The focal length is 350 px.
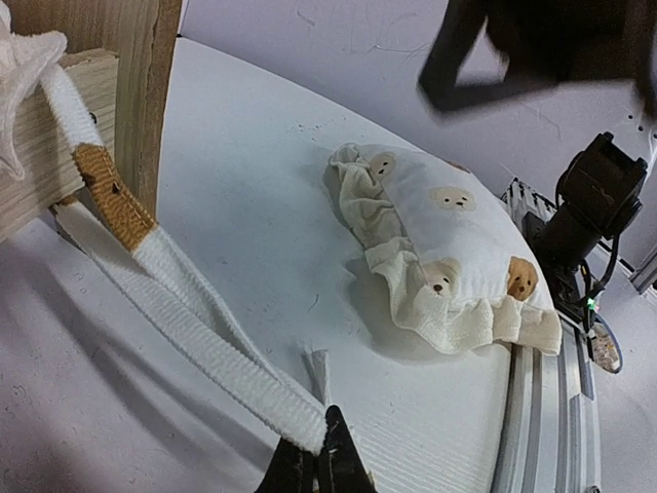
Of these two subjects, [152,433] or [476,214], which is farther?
[476,214]

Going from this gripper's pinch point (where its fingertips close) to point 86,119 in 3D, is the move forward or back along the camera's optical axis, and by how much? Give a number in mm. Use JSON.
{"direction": "back", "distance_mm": 20}

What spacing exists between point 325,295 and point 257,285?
44 mm

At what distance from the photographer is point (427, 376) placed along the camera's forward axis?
7.69 inches

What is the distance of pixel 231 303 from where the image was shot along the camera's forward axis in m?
0.190

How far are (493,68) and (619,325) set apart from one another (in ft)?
1.305

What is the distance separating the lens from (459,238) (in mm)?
220

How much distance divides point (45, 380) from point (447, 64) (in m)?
0.206

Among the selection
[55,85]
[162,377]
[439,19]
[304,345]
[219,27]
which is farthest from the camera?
[219,27]

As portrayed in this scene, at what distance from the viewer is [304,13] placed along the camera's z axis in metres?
0.526

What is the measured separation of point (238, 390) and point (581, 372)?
0.301 meters

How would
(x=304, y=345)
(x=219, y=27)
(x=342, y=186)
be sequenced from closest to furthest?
1. (x=304, y=345)
2. (x=342, y=186)
3. (x=219, y=27)

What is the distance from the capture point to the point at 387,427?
0.162 m

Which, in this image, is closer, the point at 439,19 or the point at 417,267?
the point at 417,267

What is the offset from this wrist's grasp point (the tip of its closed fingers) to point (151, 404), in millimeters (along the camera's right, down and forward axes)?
(-74, 19, 39)

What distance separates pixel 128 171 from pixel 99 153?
0.043 metres

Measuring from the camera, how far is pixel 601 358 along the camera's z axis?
247mm

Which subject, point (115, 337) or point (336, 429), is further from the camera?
point (115, 337)

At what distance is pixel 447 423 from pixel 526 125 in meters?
0.464

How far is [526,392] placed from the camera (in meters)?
0.197

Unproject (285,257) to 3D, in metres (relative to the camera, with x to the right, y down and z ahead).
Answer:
(-0.023, 0.011, 0.233)

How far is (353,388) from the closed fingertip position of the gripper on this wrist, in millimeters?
88

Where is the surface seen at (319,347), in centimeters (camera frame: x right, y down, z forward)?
(0.0, 5.8, 18.8)

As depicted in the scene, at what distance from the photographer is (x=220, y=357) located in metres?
0.072

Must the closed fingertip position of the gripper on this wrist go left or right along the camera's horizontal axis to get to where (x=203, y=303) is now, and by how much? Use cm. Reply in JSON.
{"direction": "left", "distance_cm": 2.7}

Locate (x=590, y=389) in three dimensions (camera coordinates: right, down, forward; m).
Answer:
(0.226, 0.124, 0.214)

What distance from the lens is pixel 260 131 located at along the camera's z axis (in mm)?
364
